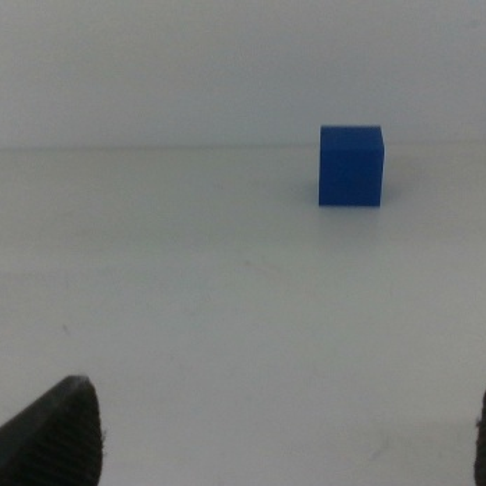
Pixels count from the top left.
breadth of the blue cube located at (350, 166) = 5 centimeters.
